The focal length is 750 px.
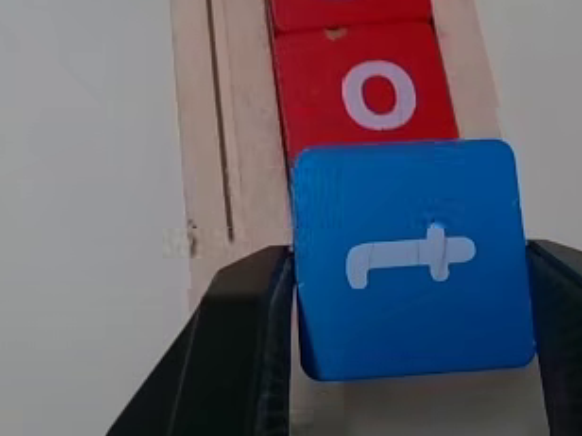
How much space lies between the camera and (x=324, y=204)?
99mm

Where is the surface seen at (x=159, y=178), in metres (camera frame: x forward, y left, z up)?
(0.147, 0.025, 0.008)

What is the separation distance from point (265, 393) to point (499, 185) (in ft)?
0.150

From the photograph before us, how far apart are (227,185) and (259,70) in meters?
0.024

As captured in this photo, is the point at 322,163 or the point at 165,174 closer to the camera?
the point at 322,163

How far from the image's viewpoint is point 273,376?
0.245 ft

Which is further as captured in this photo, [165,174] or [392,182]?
[165,174]

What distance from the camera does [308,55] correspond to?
13.4 centimetres

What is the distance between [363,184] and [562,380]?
0.035 m

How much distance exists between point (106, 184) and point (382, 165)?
0.068 m

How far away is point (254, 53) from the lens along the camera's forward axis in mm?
143

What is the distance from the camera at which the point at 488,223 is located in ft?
0.318

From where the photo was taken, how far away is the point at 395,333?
0.095m

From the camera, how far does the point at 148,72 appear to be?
0.506ft

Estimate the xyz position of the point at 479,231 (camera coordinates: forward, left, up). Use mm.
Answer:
(97, -25, -2)

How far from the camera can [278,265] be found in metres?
0.094

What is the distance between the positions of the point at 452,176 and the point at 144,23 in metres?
0.087

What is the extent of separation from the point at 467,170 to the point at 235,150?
5.2 cm

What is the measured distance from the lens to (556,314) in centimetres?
8.6

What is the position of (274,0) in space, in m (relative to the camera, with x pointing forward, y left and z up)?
(0.138, 0.003, 0.041)
